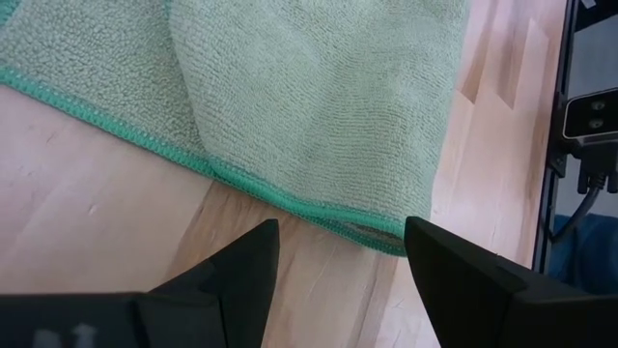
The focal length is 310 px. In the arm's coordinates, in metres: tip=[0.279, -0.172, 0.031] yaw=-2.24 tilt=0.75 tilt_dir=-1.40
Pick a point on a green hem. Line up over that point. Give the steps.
Green hem: at (321, 213)
Where the gripper would land: (290, 232)
Offset right in the image ≈ 0.005 m
Offset up in the image ≈ 0.008 m
Image right, in the arm's axes = (cos(yaw), sin(yaw)) = (cos(-2.24), sin(-2.24)) = (-0.620, -0.784)
Image up, in the arm's axes = (-sin(yaw), cos(yaw)) = (0.784, -0.620)
Move = offset right × image right + offset up × image up = 0.005 × (-0.620, -0.784) + 0.008 × (0.784, -0.620) = (0.003, -0.009) m
Goal = tip + move = (0.279, -0.172) + (0.003, -0.009) = (0.282, -0.181) m
Length of the move = √(0.003² + (-0.009)²) = 0.009 m
Lined up before moving (within 0.02 m)? 0.009 < 0.02, so yes
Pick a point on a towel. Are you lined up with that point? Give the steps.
Towel: at (286, 93)
Where the gripper would land: (290, 232)
Offset right in the image ≈ -0.008 m
Offset up in the image ≈ 0.061 m
Image right, in the arm's axes = (cos(yaw), sin(yaw)) = (cos(-2.24), sin(-2.24)) = (-0.620, -0.784)
Image up, in the arm's axes = (-sin(yaw), cos(yaw)) = (0.784, -0.620)
Move = offset right × image right + offset up × image up = -0.008 × (-0.620, -0.784) + 0.061 × (0.784, -0.620) = (0.053, -0.032) m
Goal = tip + move = (0.279, -0.172) + (0.053, -0.032) = (0.332, -0.204) m
Length of the move = √(0.053² + (-0.032)²) = 0.062 m
Lined up (within 0.02 m)? 0.062 ≥ 0.02, so no
